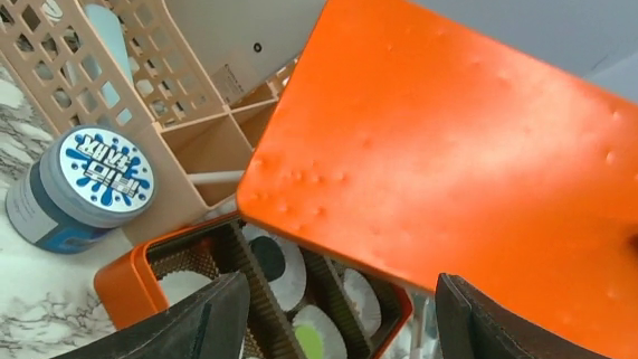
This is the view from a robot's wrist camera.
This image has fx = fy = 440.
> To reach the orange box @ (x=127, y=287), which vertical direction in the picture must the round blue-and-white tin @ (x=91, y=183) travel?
Down.
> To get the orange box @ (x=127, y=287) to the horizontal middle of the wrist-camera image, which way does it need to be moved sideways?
Right.
